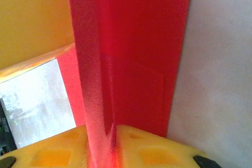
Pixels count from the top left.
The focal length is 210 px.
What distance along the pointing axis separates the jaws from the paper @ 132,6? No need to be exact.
around 14 mm
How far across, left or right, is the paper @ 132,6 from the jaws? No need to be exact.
right by 10 mm
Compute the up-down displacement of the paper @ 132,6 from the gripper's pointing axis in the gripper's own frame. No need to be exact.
up by 54 mm
